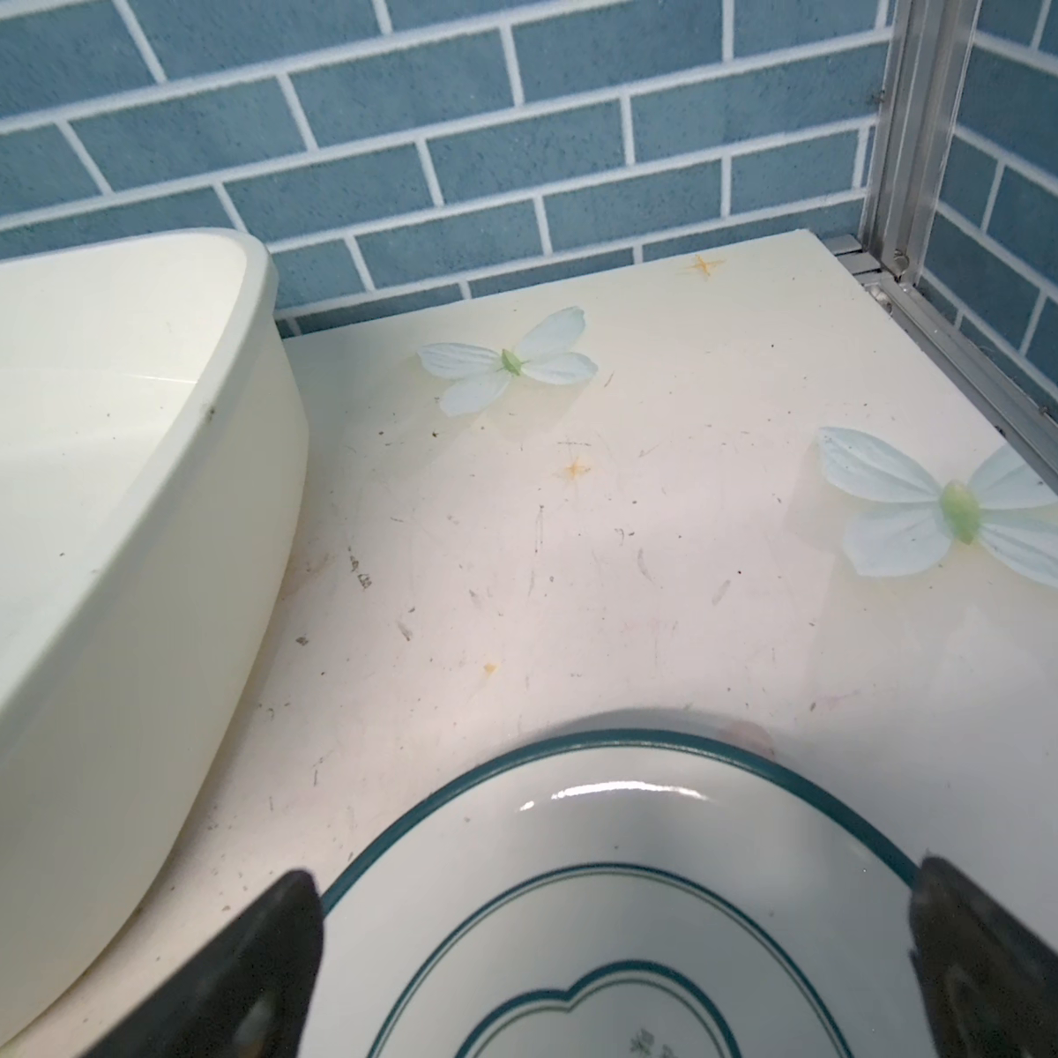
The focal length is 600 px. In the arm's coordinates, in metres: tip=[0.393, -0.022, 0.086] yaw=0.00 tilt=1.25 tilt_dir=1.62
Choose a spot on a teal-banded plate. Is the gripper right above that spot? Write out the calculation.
Teal-banded plate: pixel (629, 894)
Where the gripper would land: (641, 995)
Gap right in the image ≈ -0.002 m
Gap up in the image ≈ 0.021 m
Image right, in the arm's axes = (cos(yaw), sin(yaw)) = (cos(0.00), sin(0.00)) = (1.000, 0.000)
Image up, in the arm's axes = (-sin(yaw), cos(yaw)) = (0.000, 1.000)
Move = gap right * image right + gap up * image up = -0.002 * (1.000, 0.000) + 0.021 * (0.000, 1.000) = (-0.002, 0.021) m
New position = tip + move = (0.393, -0.022) + (-0.002, 0.021) = (0.391, -0.001) m
Length of the move = sqrt((-0.002)^2 + 0.021^2) = 0.021 m
Lined up (within 0.02 m)? 0.021 >= 0.02, so no
